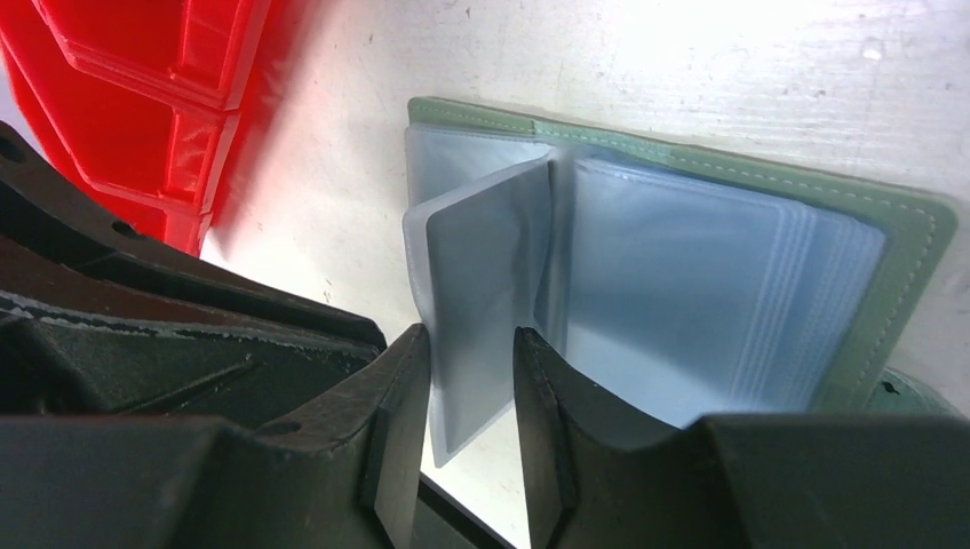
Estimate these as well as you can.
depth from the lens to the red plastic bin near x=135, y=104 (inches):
12.3
